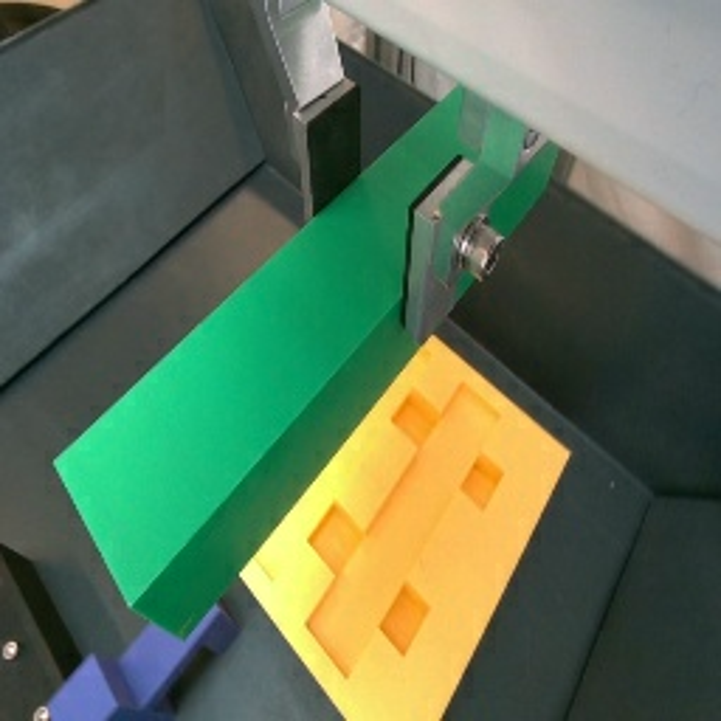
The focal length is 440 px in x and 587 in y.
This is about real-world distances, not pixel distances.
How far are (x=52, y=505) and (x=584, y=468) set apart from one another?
1.638 ft

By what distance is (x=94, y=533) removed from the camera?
0.365 feet

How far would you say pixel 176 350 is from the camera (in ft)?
0.440

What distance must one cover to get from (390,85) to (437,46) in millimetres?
374

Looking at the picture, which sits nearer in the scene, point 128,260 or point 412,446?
point 412,446

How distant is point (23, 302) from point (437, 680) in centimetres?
48.3

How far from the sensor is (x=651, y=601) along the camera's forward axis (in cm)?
34.0

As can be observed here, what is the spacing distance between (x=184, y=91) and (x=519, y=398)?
0.478m

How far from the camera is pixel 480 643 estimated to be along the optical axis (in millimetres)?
355

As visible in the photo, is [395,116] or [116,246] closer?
[395,116]

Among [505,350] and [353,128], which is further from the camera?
[505,350]

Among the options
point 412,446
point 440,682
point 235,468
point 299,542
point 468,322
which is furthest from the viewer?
point 468,322

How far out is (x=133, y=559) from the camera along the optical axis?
108mm

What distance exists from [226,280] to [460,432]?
0.299 metres

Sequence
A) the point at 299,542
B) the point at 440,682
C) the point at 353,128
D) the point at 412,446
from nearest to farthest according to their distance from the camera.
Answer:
the point at 353,128 → the point at 440,682 → the point at 299,542 → the point at 412,446

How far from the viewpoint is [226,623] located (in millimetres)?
330

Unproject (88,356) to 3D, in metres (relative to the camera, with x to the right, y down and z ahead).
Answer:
(-0.285, -0.003, 0.472)

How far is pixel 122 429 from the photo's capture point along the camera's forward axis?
0.403 feet

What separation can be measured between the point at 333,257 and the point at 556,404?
361mm

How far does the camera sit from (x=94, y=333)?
0.484 m

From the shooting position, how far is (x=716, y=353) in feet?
1.017

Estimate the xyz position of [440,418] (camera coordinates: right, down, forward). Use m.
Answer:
(0.078, 0.038, 0.387)

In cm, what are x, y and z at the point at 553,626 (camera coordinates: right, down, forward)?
(16.6, 16.5, 35.9)
